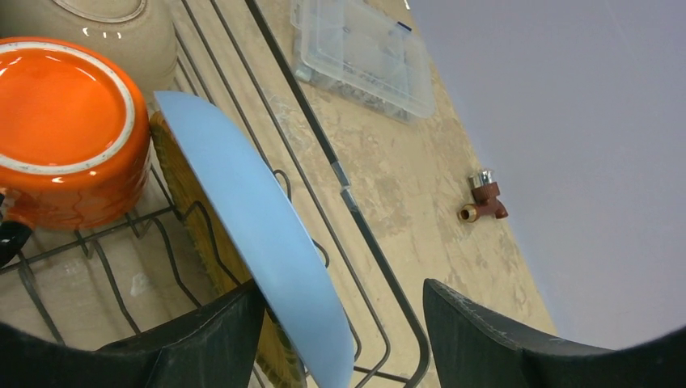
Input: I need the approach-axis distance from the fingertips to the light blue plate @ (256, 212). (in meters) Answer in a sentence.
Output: Projected onto the approach axis, the distance from the fingertips to the light blue plate @ (256, 212) comes to 0.009 m.
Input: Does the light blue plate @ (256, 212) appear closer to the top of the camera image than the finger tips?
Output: Yes.
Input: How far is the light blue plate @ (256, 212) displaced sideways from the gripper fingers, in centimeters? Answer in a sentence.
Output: Taken left-right from the claw, the light blue plate @ (256, 212) is located 3.2 cm left.
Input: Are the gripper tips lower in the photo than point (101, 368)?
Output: No.
